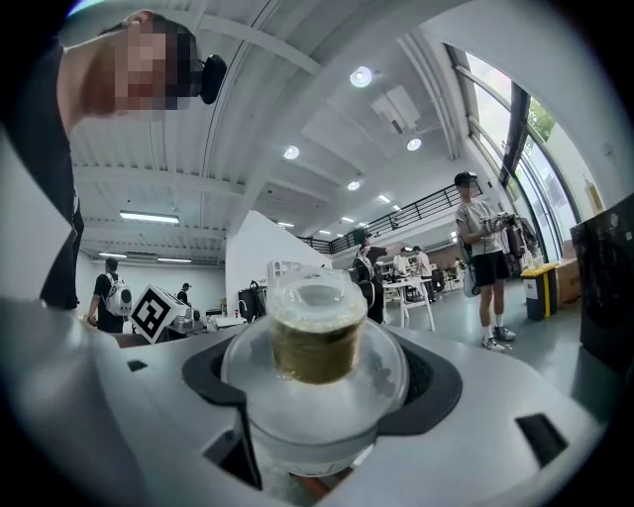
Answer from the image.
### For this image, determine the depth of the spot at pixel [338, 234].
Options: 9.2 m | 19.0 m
9.2 m

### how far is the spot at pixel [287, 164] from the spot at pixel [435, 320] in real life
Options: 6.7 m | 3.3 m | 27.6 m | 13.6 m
6.7 m

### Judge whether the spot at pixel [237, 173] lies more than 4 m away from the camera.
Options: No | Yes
No

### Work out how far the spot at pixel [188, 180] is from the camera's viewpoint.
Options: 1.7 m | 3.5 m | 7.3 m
1.7 m

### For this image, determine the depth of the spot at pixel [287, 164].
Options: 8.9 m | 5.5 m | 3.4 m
5.5 m

